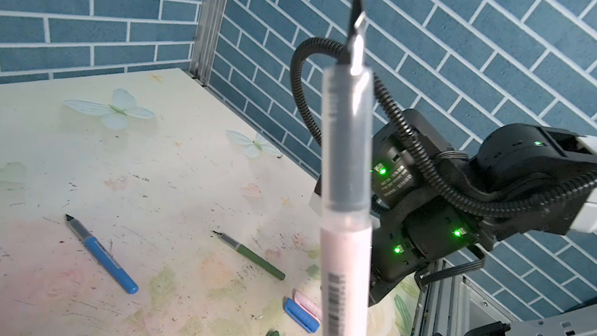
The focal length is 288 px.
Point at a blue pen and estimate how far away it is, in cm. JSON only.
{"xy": [102, 255], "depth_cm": 33.1}
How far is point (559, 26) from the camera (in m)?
0.446
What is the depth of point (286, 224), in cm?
51.8
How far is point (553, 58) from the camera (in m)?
0.464
